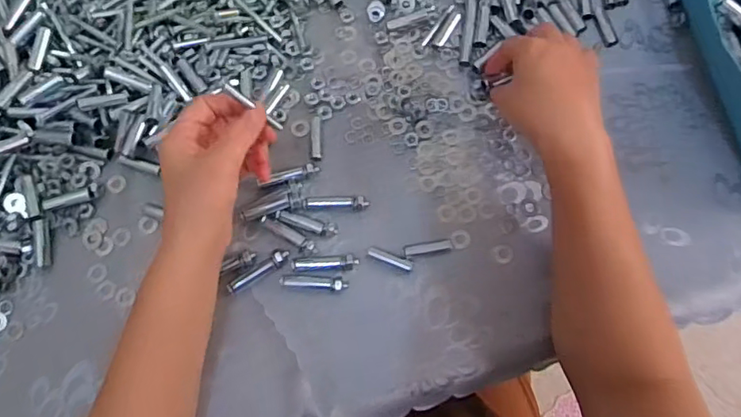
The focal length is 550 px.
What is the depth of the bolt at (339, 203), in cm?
46.8
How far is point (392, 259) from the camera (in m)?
0.452
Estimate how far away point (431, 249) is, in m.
0.457
